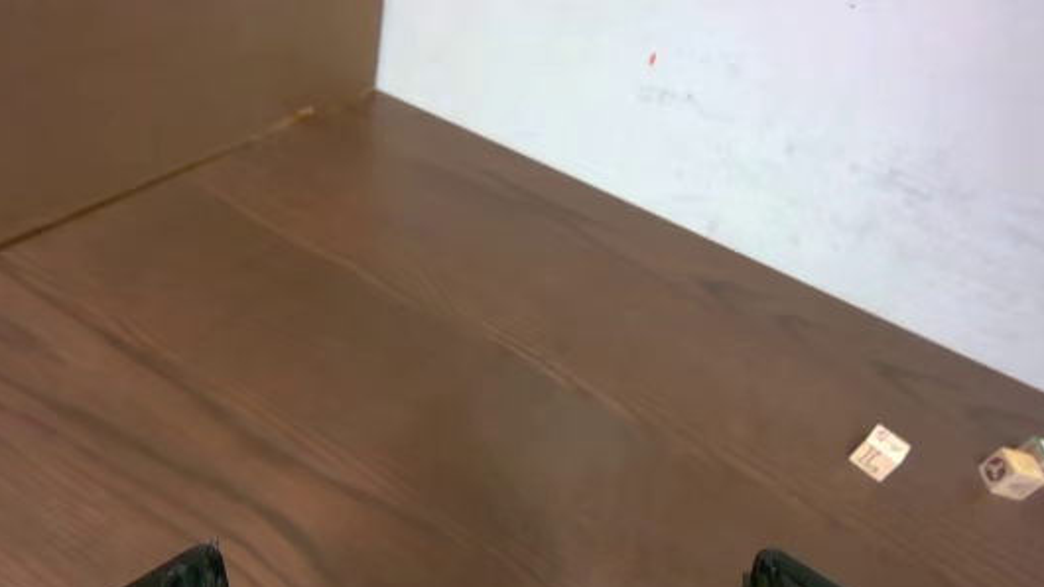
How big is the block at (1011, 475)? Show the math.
Real size ≈ 4.5 cm
Edge pixels: (998, 452), (1025, 498)
Size in the image = sqrt((1025 - 998)^2 + (498 - 452)^2) = 53 px
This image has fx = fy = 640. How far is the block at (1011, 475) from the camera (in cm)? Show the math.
Distance = focal length * real size / size in the image = 640 * 4.5 / 53 = 54.3 cm
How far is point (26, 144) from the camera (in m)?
0.507
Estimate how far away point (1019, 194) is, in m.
0.604
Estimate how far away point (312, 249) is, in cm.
60.6
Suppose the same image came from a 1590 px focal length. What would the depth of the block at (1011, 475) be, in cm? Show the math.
Distance = focal length * real size / size in the image = 1590 * 4.5 / 53 = 135.0 cm
